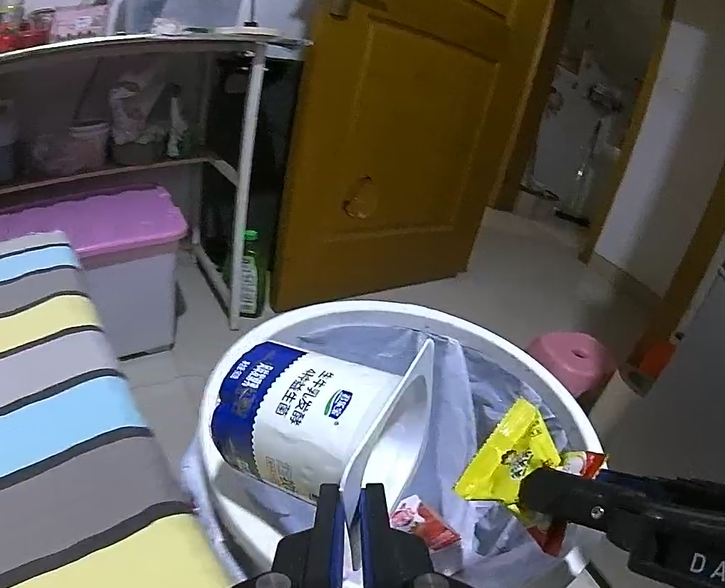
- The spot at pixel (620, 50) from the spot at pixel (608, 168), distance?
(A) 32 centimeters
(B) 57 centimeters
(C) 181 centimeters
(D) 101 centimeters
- D
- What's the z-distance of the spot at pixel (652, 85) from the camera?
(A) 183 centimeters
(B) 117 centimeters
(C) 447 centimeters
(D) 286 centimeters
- A
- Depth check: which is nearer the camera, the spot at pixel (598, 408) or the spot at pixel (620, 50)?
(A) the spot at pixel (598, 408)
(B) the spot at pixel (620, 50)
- A
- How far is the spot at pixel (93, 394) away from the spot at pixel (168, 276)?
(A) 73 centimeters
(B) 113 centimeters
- A
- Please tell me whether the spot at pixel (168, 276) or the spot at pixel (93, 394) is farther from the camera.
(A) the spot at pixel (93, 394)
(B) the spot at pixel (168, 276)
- B
